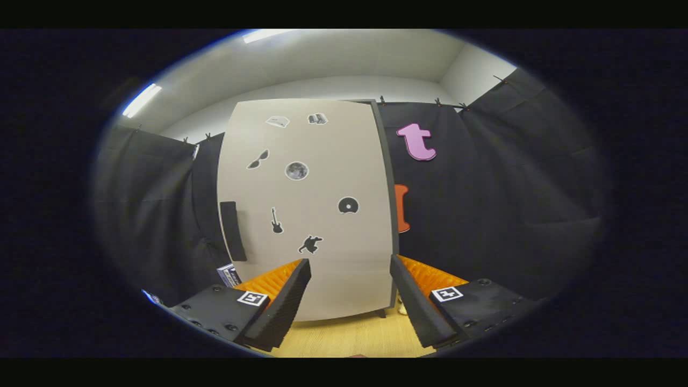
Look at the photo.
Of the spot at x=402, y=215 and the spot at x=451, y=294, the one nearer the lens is the spot at x=451, y=294.
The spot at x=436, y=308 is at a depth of 7 centimeters.
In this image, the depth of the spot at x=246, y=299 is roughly 7 centimeters.
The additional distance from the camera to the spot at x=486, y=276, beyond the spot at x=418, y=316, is 66 centimeters.
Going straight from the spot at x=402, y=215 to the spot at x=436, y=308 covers 89 centimeters.
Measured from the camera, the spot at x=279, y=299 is 8 centimeters away.
